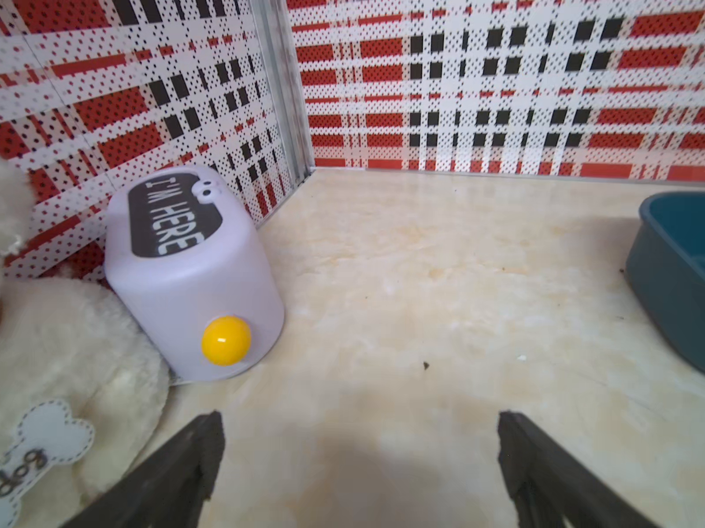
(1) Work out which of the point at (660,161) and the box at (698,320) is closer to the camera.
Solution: The box at (698,320).
